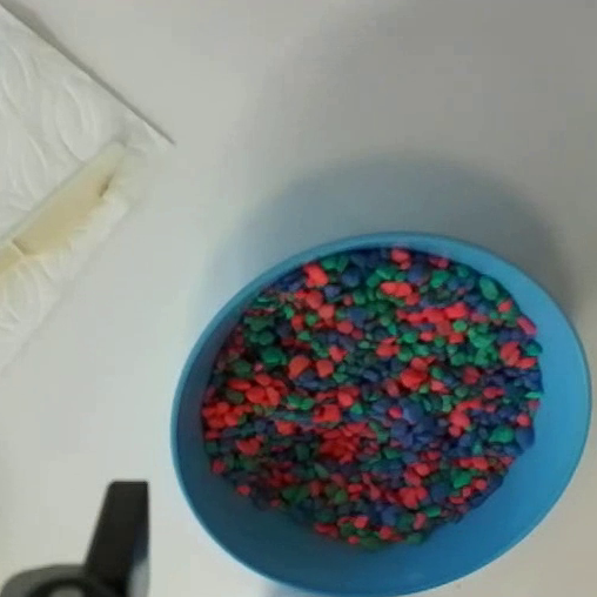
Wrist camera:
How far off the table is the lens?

37.4 centimetres

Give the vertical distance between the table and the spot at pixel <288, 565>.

5.5 centimetres

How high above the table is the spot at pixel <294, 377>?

3.3 centimetres

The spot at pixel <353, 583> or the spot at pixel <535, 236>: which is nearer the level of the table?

The spot at pixel <535, 236>

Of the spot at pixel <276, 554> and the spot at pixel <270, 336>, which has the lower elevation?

The spot at pixel <270, 336>

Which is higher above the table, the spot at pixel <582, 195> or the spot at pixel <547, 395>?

The spot at pixel <547, 395>

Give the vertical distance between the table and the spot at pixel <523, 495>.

5.1 centimetres

